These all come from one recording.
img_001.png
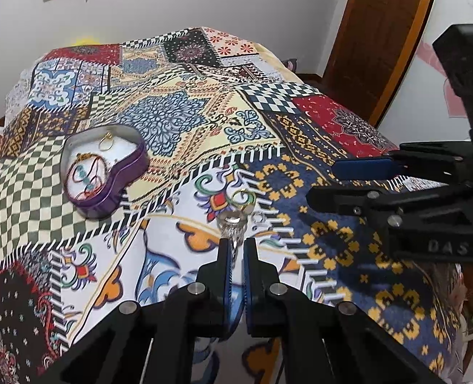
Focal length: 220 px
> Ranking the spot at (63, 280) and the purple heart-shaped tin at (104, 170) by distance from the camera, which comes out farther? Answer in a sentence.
The purple heart-shaped tin at (104, 170) is farther.
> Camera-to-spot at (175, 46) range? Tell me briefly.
590 mm.
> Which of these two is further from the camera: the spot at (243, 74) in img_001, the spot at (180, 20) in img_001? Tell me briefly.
The spot at (180, 20) in img_001, I'd say.
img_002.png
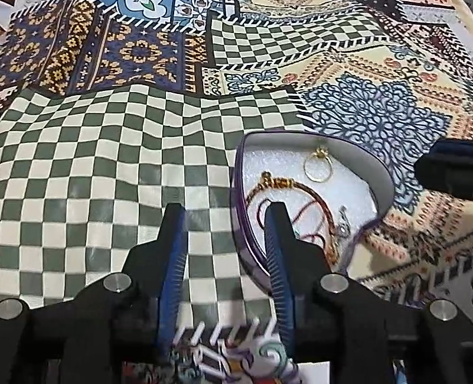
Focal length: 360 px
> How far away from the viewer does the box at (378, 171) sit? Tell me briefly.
Around 222 mm.
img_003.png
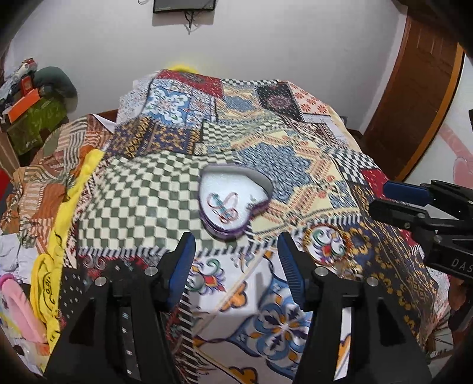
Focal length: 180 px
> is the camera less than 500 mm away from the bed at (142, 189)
yes
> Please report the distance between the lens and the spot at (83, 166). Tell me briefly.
Maybe 341 mm.
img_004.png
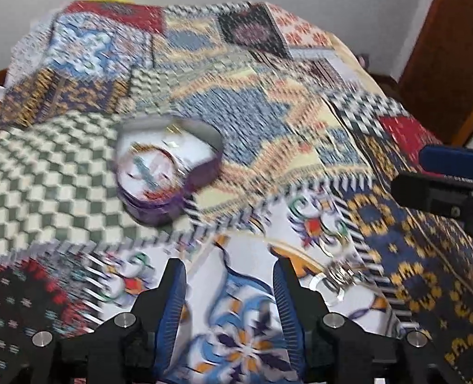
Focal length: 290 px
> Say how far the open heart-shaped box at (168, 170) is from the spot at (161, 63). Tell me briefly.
327 mm
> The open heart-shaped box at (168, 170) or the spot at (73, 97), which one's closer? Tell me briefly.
Going with the open heart-shaped box at (168, 170).
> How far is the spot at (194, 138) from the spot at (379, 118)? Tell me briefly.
roughly 260 mm
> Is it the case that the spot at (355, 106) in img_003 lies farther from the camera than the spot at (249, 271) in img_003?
yes
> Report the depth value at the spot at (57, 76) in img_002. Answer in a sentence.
Its depth is about 277 mm.
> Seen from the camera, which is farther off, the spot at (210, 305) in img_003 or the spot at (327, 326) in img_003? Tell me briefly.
the spot at (210, 305) in img_003
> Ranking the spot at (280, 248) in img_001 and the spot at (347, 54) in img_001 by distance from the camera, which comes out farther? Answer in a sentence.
The spot at (347, 54) in img_001 is further away.
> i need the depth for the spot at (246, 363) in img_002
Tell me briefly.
Estimated at 184 mm.
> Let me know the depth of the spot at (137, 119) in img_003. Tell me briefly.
Around 367 mm.
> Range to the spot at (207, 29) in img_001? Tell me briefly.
About 620 mm from the camera.
